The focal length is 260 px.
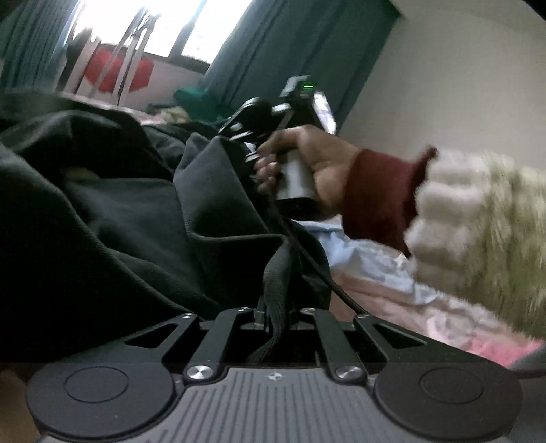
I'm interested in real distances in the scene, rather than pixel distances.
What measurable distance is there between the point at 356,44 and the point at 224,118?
1408mm

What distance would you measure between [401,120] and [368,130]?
1.064ft

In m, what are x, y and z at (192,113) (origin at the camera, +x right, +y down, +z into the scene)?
(-0.503, -0.752, 1.351)

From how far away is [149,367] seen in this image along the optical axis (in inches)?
2.21

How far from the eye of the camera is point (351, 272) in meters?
0.33

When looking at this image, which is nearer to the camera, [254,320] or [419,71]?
[254,320]

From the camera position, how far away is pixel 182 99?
4.303 ft

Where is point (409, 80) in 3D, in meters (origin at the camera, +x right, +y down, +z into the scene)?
(1.121, -1.319, 1.611)

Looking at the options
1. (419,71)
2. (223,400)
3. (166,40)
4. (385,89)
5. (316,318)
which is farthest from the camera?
(385,89)

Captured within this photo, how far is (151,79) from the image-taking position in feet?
4.15

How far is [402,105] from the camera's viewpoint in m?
1.68

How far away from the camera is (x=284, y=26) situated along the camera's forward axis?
1360 millimetres

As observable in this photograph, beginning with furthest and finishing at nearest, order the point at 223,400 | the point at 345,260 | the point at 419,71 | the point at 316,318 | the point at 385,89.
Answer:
the point at 385,89
the point at 419,71
the point at 345,260
the point at 316,318
the point at 223,400

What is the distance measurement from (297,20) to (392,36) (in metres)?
1.07

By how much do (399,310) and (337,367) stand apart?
303 millimetres

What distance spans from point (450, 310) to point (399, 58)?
7.577 ft

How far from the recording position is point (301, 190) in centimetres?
25.0

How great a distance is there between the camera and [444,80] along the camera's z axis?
4.481 feet

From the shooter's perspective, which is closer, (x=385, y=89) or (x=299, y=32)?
(x=299, y=32)

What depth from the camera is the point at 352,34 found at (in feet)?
5.23

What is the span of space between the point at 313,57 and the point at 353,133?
30.14 inches

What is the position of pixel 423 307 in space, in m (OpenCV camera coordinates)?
(0.256, 0.122, 0.376)

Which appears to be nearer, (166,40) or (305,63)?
(166,40)
